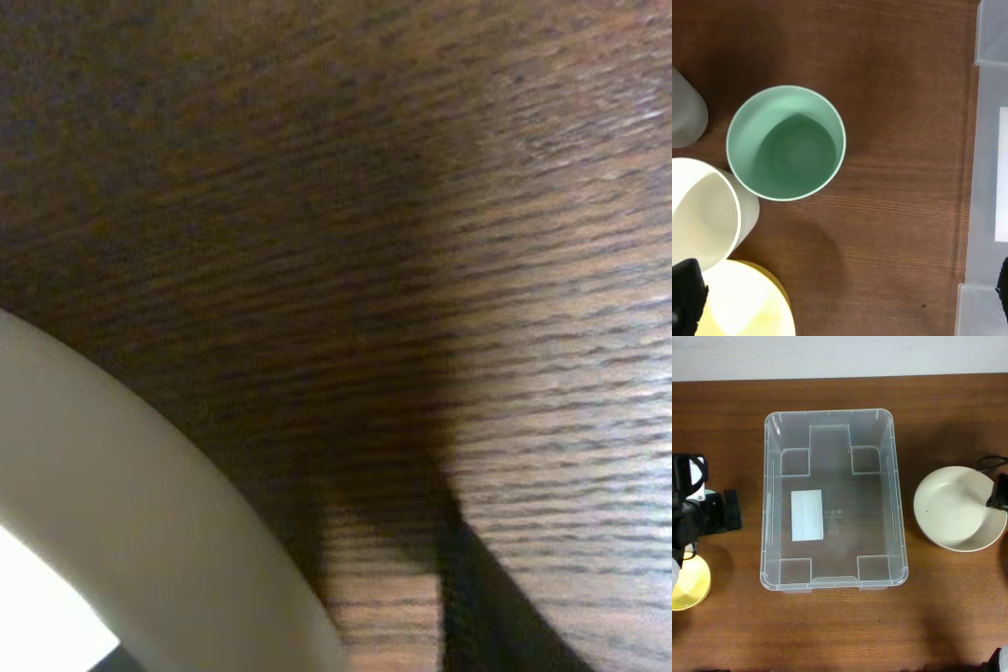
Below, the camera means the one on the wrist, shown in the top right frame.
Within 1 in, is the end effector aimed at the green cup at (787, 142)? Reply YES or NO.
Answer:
NO
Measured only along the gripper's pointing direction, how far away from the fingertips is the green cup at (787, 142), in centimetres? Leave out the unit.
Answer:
19.3
